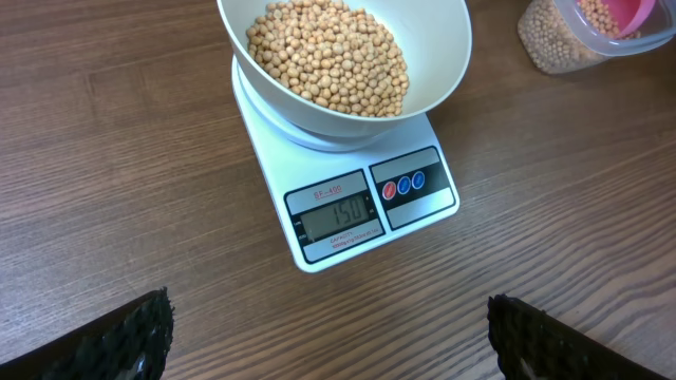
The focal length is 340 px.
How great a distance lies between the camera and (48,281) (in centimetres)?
21.9

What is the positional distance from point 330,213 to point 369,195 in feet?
0.116

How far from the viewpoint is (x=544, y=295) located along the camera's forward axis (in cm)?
31.1

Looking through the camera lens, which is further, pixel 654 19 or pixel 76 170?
pixel 654 19

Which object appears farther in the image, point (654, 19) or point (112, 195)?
point (654, 19)

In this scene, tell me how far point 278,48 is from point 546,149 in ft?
0.962

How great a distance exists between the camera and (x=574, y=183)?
35.7 cm

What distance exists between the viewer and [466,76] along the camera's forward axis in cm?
35.9

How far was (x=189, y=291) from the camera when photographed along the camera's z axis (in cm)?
23.9

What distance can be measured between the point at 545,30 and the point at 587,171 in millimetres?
157

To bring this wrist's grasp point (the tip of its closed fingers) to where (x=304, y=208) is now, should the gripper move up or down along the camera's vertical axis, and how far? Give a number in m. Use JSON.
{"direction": "up", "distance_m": 0.021}

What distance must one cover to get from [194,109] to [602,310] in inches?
16.21

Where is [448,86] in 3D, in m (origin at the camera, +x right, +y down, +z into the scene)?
(0.071, -0.068, 0.220)

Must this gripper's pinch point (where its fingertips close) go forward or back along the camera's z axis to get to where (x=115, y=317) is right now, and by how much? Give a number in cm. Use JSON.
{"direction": "back", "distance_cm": 2.0}

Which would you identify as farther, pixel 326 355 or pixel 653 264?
pixel 653 264

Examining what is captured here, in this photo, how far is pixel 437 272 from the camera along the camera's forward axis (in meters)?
0.291

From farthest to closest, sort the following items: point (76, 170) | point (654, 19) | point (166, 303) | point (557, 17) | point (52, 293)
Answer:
point (654, 19), point (557, 17), point (76, 170), point (52, 293), point (166, 303)

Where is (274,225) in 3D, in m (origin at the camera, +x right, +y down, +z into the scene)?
(-0.050, 0.026, 0.266)

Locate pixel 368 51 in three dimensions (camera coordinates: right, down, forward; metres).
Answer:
(0.023, -0.108, 0.263)

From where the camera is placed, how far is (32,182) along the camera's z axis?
232 millimetres

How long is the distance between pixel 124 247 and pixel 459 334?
26.4 cm

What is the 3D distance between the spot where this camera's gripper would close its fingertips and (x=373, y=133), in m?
0.146

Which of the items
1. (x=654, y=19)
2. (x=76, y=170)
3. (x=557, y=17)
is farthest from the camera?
(x=654, y=19)

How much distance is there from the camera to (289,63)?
0.787 ft

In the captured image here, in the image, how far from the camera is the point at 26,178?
232 millimetres

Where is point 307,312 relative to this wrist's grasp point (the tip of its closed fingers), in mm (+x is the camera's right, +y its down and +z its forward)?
(-22, 57, 160)
